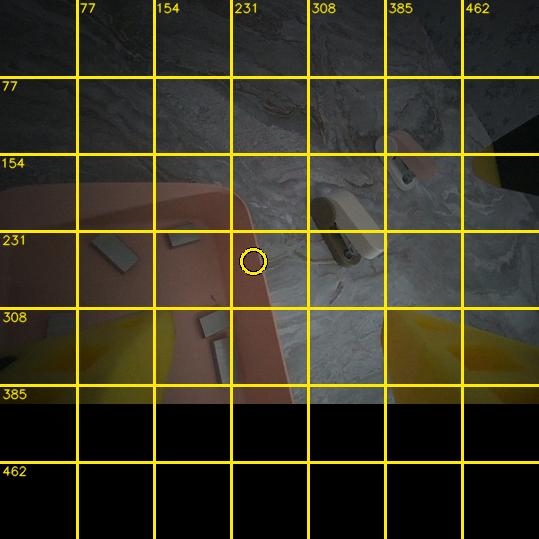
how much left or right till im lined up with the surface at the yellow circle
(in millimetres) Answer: 15 left
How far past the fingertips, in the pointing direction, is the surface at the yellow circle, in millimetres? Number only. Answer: 94
